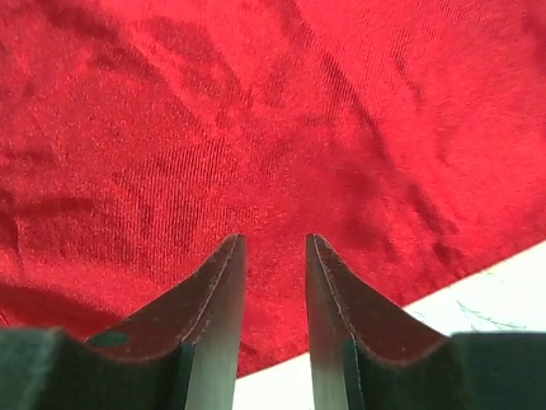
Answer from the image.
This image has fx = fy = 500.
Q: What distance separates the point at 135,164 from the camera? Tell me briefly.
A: The distance between the lens and the point at 135,164 is 10.3 in.
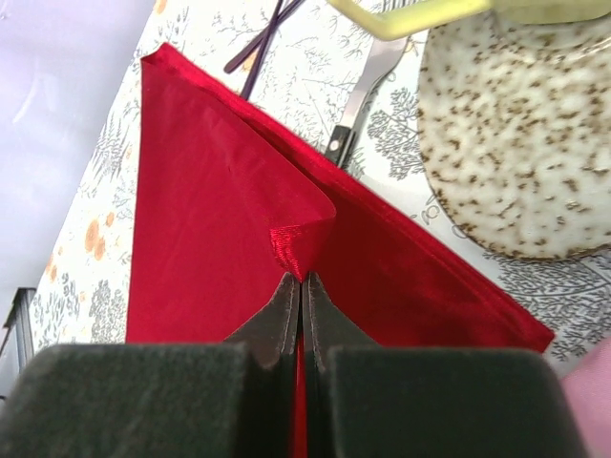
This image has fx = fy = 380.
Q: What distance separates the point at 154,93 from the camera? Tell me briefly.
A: The distance between the lens and the point at 154,93 is 15.9 in.
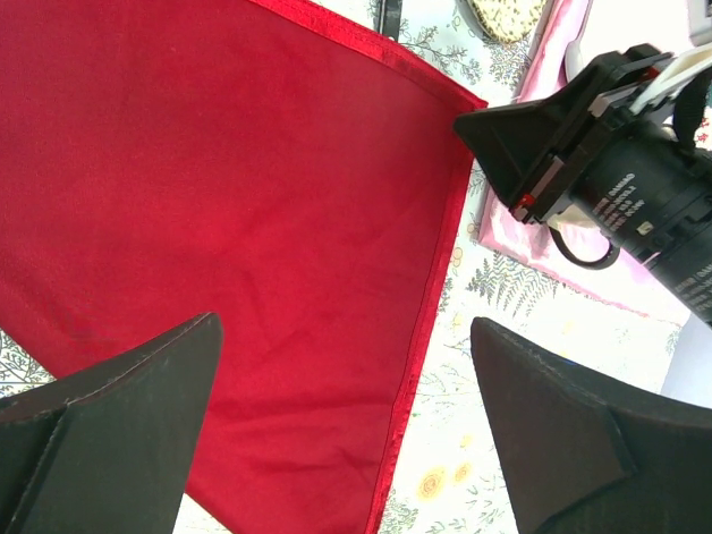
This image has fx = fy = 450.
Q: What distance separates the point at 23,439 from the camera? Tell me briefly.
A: The distance between the lens and the point at 23,439 is 2.3 in.
